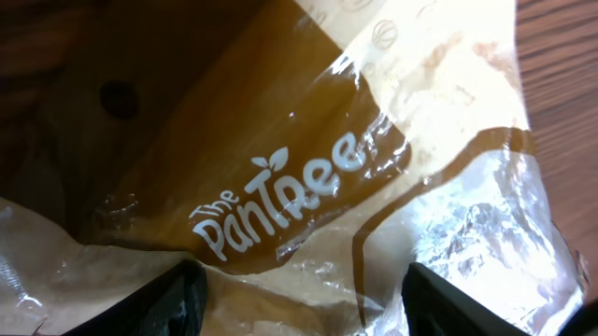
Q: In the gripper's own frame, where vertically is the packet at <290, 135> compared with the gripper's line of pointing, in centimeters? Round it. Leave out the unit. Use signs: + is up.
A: 4
